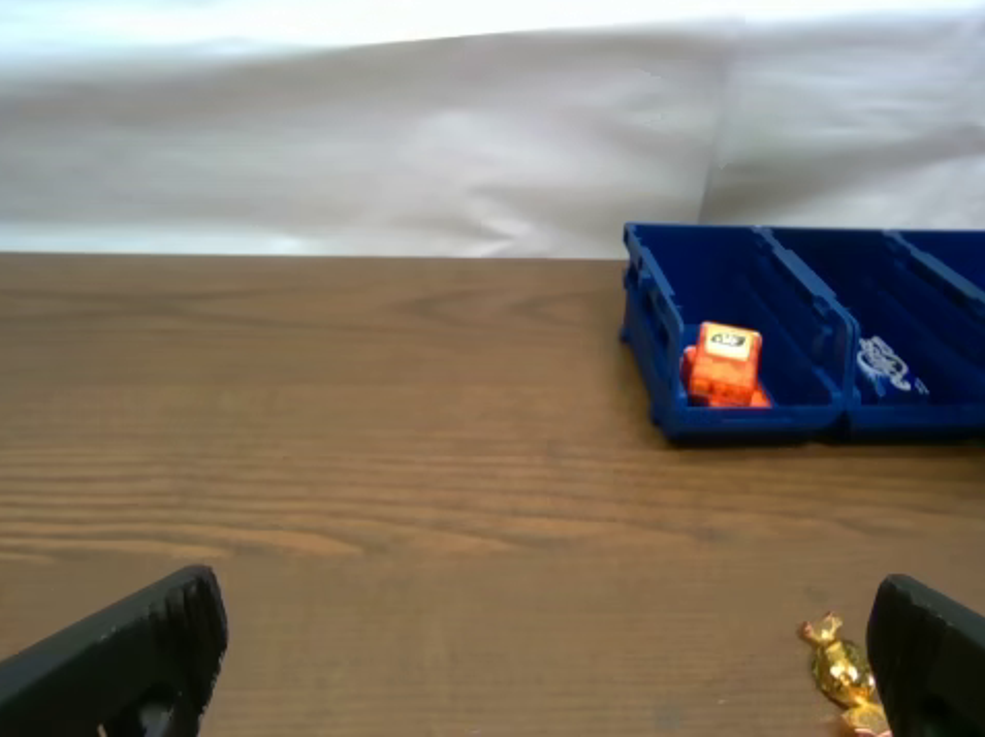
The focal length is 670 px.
The separation between the fingertips and the blue wrapper measures 38 cm.
Distance from the fingertips to the orange candy: 31 cm.
